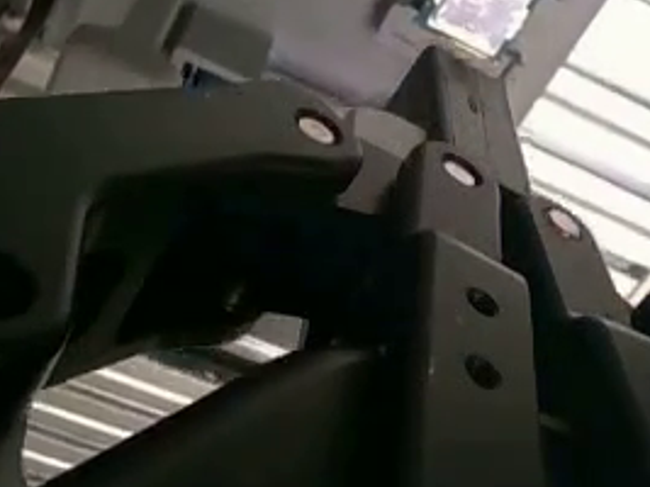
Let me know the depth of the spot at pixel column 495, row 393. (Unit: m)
Looks like 0.080 meters.
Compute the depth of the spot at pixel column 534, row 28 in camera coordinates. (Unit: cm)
Maybe 35.7 centimeters.
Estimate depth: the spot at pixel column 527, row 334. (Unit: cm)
9.0 centimeters or so.
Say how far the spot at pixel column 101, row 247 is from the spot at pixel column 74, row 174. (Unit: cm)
Just about 0.9 centimeters.
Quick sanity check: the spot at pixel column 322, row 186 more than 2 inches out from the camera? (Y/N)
Y.
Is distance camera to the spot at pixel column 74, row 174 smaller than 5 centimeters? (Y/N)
N.
